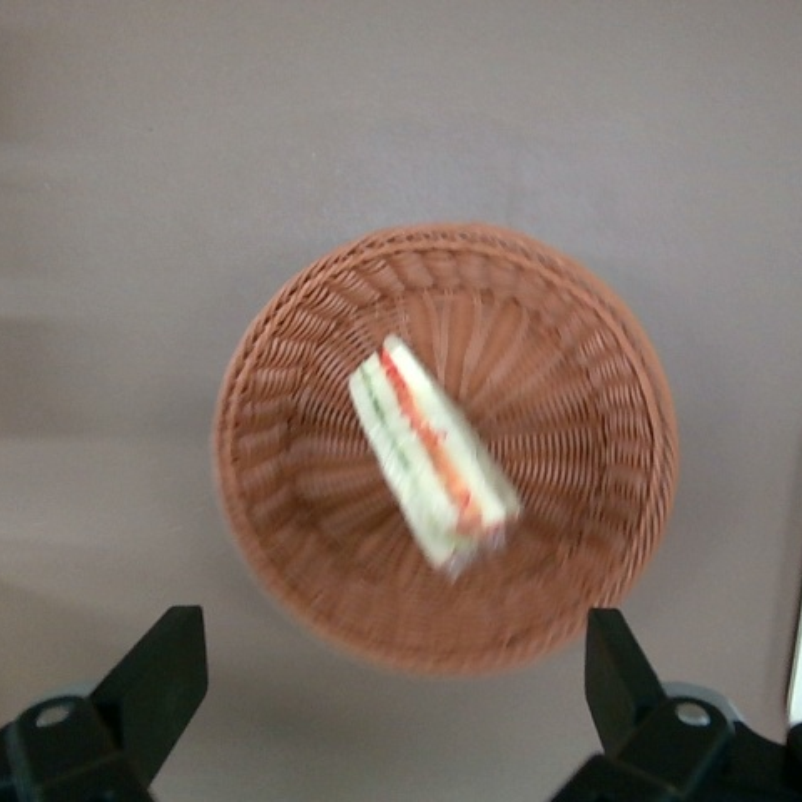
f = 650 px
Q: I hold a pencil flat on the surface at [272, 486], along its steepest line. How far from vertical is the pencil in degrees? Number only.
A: 32
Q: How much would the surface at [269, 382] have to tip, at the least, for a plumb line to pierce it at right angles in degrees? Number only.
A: 61
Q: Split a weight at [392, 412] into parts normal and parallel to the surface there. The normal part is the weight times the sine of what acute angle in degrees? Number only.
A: 49
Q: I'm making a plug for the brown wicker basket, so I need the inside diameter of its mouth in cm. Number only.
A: 27.3
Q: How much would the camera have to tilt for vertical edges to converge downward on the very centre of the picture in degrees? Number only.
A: 10
